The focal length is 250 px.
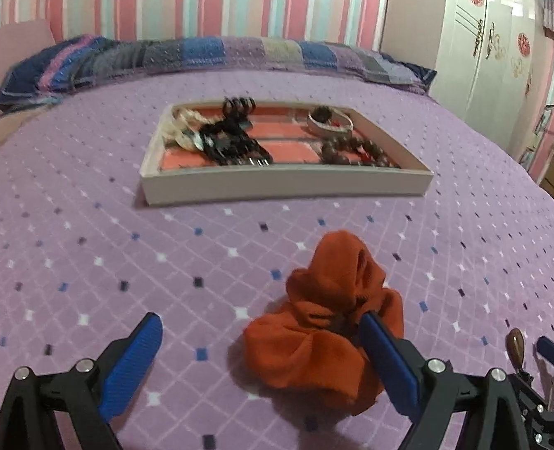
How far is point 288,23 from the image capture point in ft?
4.176

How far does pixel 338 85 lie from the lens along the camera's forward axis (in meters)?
0.809

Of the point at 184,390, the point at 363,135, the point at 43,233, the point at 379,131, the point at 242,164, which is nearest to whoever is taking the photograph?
the point at 184,390

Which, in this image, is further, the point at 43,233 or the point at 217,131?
the point at 217,131

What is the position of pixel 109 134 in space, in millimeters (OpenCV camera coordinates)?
(-287, -164, 354)

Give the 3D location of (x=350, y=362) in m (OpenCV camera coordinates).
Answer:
(0.031, 0.054, 0.089)

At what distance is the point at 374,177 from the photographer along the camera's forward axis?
25.8 centimetres

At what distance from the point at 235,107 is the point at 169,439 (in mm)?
389

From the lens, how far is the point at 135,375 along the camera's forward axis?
7.5 centimetres

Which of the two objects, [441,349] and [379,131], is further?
[379,131]

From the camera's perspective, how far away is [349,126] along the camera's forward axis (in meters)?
0.378

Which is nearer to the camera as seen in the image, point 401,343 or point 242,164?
point 401,343

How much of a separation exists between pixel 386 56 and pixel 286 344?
186.2 centimetres

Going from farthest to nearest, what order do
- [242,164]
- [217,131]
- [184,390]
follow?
[217,131] → [242,164] → [184,390]

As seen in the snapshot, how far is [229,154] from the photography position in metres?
0.285

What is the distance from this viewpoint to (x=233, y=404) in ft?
0.348

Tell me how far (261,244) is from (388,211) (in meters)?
0.148

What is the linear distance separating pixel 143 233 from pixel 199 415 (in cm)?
14.8

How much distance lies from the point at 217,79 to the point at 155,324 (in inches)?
30.57

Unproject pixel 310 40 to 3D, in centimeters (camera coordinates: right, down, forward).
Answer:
(25.1, -125.0, 138.1)

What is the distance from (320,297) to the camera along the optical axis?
0.123m

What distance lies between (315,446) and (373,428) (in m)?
0.035

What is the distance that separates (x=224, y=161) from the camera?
275 mm
